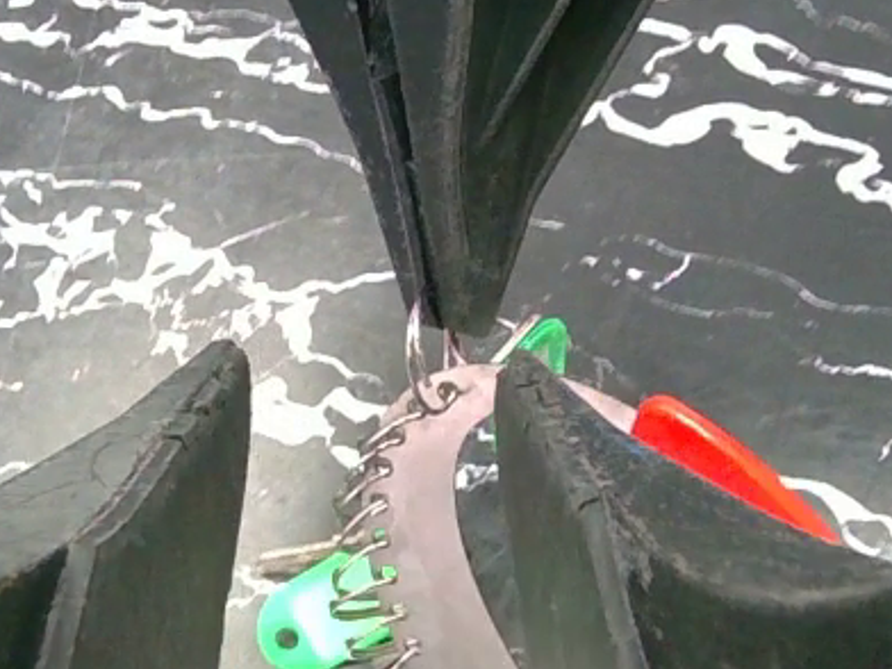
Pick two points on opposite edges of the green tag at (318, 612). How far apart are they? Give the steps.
Physical size ≈ 2.2 cm
Edges: (298, 575), (343, 660)
Apparent size = √((343 - 298)² + (660 - 575)²) = 96 px
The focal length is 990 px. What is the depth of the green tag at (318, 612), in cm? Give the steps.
Distance from the camera = focal length × physical size / apparent size = 990 × 2.2 / 96 = 22.7 cm
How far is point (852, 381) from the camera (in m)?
0.263
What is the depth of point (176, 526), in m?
0.095
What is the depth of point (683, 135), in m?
0.324
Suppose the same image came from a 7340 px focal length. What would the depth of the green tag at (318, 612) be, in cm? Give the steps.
Distance from the camera = focal length × physical size / apparent size = 7340 × 2.2 / 96 = 168.2 cm
